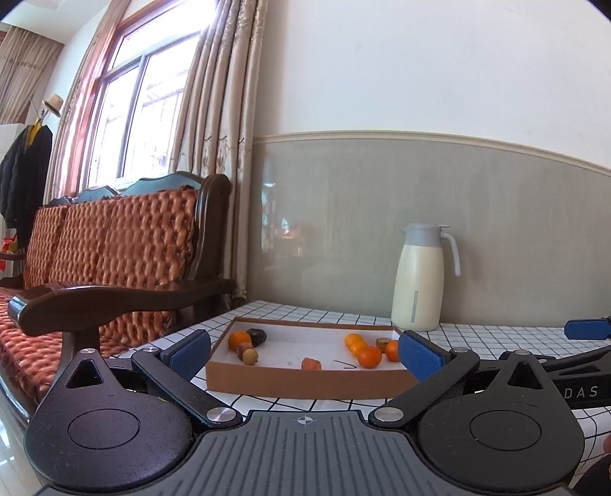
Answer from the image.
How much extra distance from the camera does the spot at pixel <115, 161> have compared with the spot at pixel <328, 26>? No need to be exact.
About 57 centimetres
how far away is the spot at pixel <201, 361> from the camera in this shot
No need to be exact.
About 12 centimetres
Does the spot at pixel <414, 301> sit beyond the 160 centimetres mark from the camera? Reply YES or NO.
NO
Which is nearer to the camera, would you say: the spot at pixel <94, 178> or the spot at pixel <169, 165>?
The spot at pixel <169, 165>
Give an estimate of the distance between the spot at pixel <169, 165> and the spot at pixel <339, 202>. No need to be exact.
About 65 centimetres
